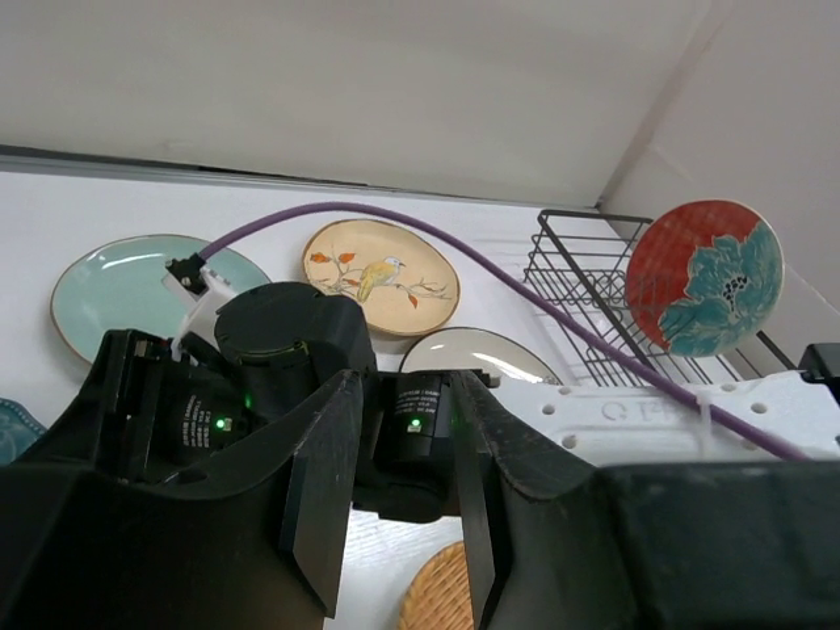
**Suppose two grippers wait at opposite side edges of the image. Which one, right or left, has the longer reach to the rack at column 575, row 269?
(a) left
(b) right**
(a) left

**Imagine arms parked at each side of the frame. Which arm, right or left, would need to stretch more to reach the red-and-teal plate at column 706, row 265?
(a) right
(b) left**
(b) left

